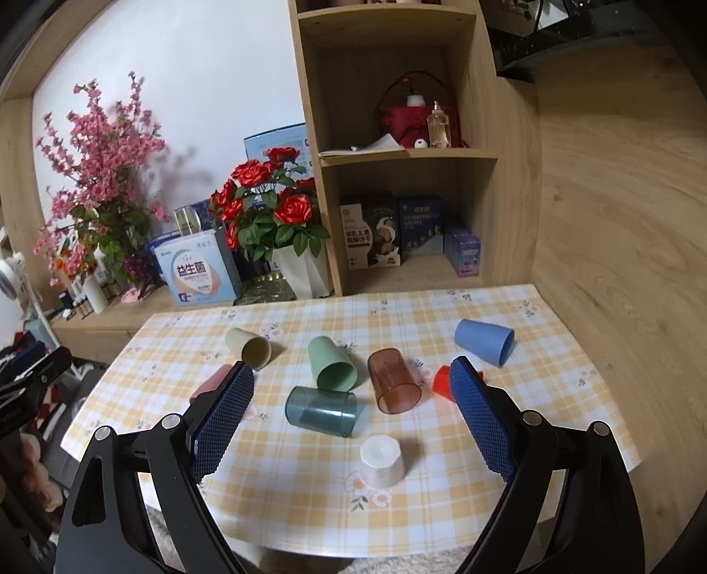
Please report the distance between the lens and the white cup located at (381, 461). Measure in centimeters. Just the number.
26.9
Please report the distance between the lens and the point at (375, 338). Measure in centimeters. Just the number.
56.2
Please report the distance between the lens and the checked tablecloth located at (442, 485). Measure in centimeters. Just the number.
27.5
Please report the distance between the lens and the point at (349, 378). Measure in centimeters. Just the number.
45.4
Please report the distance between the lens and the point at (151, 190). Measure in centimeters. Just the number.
93.2
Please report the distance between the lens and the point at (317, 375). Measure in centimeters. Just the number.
41.5
